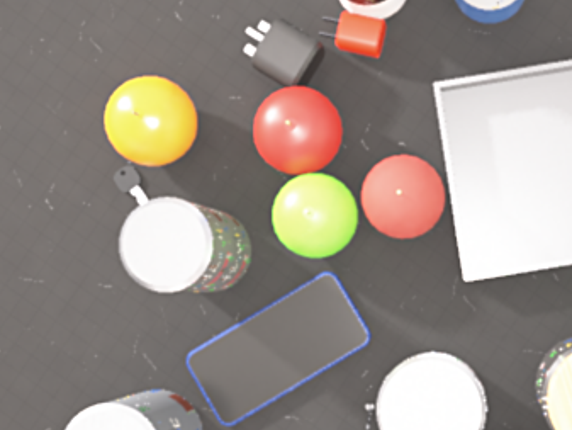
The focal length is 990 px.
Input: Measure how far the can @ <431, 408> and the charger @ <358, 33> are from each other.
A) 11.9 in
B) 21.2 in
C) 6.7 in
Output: A)
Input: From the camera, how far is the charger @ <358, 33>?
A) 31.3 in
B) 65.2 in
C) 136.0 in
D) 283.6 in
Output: A)
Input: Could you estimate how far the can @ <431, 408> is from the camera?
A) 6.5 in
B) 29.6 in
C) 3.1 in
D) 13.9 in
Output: B)
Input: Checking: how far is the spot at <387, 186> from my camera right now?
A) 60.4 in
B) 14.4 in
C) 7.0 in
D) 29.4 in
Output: D)
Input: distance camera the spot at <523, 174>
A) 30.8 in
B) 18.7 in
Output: A)
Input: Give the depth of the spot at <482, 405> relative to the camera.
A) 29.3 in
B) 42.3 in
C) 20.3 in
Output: A)
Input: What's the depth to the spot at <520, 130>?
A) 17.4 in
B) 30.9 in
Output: B)
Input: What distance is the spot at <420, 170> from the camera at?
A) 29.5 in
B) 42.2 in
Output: A)
